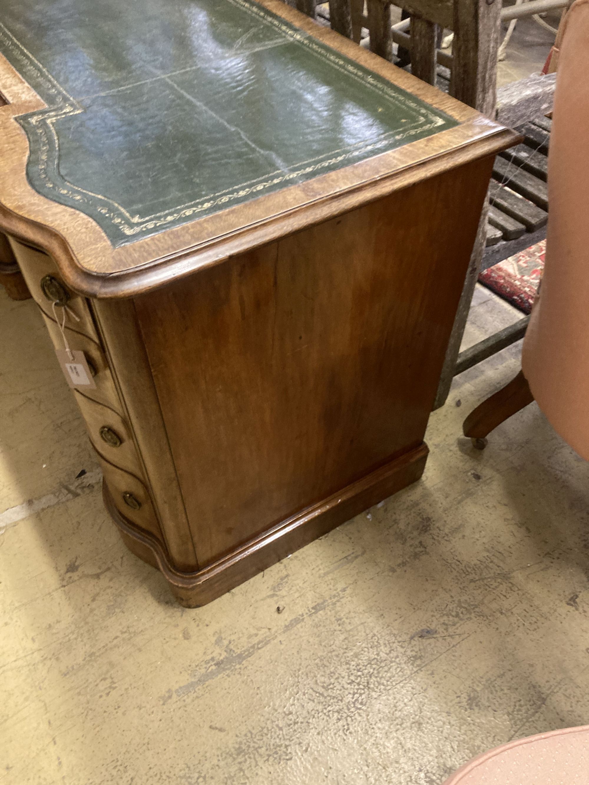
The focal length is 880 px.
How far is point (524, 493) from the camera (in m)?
1.839
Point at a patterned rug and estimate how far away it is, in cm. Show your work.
Position in the image: (517, 276)
Edge pixels: (499, 294), (545, 250)
Size in pixels = √((545 − 499)² + (294 − 250)²) = 64 px
Actual size ≈ 16.7 cm
Distance from the camera = focal length × actual size ÷ size in pixels = 880 × 16.7 ÷ 64 = 229.6 cm
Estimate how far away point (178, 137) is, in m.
1.355
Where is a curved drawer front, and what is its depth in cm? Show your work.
Position in the image: (53, 287)
Edge pixels: (8, 238), (97, 340)
Size in pixels = √((97 − 8)² + (340 − 238)²) = 135 px
Actual size ≈ 19.9 cm
Distance from the camera = focal length × actual size ÷ size in pixels = 880 × 19.9 ÷ 135 = 129.7 cm
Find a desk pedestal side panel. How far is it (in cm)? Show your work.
Position in the image: (274, 384)
Edge pixels: (113, 517), (490, 168)
Size in pixels = √((490 − 113)² + (517 − 168)²) = 514 px
Actual size ≈ 84.2 cm
Distance from the camera = focal length × actual size ÷ size in pixels = 880 × 84.2 ÷ 514 = 144.2 cm
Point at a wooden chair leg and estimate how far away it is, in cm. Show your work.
Position in the image: (497, 410)
Edge pixels: (465, 436), (527, 382)
Size in pixels = √((527 − 465)² + (436 − 382)²) = 82 px
Actual size ≈ 17.1 cm
Distance from the camera = focal length × actual size ÷ size in pixels = 880 × 17.1 ÷ 82 = 183.5 cm
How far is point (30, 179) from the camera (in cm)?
128.8
